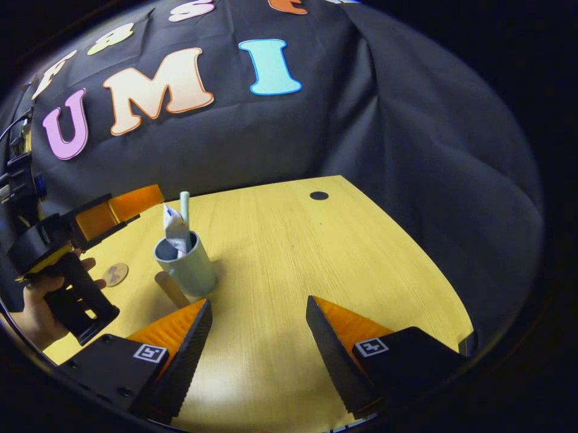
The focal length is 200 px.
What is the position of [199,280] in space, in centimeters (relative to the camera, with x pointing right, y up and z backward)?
(-13.1, -11.0, -25.1)

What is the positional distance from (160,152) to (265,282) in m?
0.568

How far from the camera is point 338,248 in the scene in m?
0.352

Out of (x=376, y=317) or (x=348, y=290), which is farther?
(x=348, y=290)

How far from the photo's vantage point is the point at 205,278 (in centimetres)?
26.1

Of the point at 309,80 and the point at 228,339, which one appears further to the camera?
the point at 309,80

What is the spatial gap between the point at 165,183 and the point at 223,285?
50.3 cm

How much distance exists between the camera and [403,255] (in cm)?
31.6

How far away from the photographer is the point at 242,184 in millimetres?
647

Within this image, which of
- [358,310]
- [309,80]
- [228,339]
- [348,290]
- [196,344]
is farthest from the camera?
[309,80]

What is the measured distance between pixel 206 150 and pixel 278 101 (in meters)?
0.295

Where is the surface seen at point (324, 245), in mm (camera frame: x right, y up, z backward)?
(70, -61, -364)

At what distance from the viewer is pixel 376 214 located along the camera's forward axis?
44.3 centimetres

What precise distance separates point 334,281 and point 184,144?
1.962 feet

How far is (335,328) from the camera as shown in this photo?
0.098 m

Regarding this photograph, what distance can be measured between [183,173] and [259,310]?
55.3 cm

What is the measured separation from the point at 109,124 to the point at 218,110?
1.289ft

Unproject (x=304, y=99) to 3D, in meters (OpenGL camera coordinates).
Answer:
(0.069, 0.432, -0.524)

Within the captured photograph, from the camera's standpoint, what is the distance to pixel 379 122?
0.608m

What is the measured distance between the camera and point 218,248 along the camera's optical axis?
0.374 metres

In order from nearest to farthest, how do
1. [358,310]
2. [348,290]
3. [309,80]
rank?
[358,310] < [348,290] < [309,80]

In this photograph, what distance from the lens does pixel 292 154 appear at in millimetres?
628
